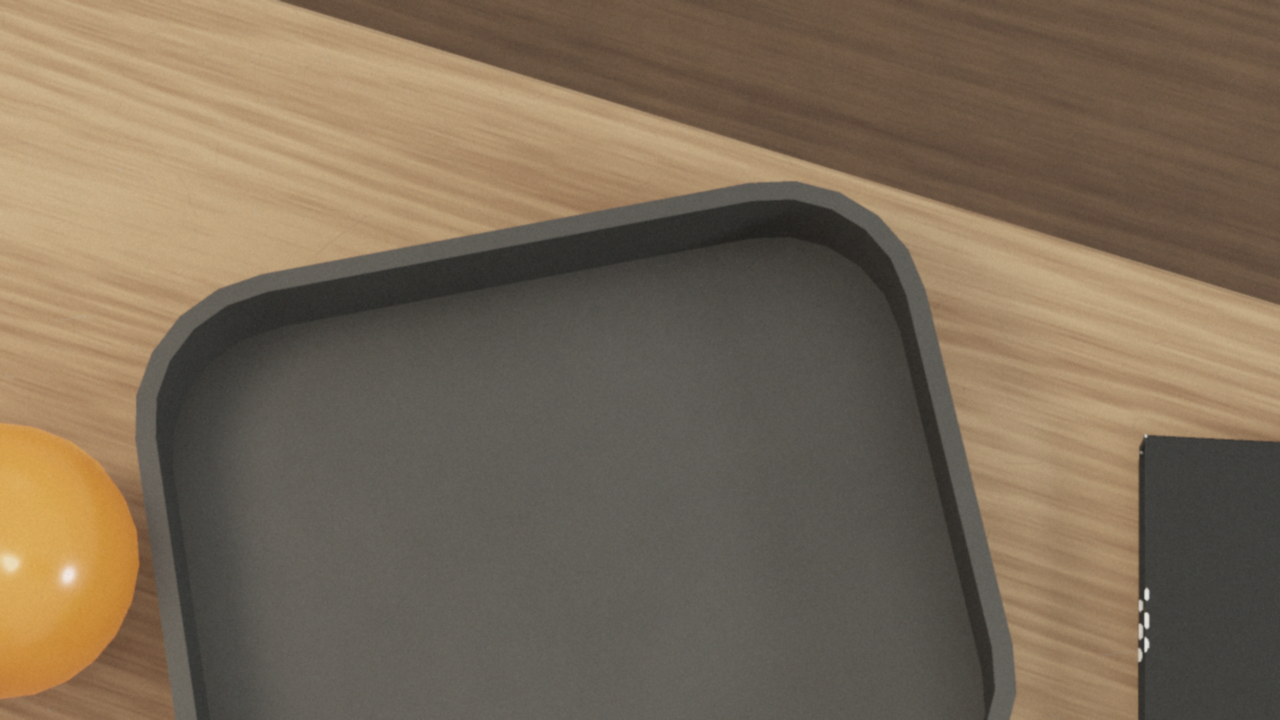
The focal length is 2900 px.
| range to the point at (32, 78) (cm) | 90 |
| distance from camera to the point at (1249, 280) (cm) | 183 |
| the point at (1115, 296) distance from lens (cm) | 87 |
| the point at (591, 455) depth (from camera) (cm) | 85 |
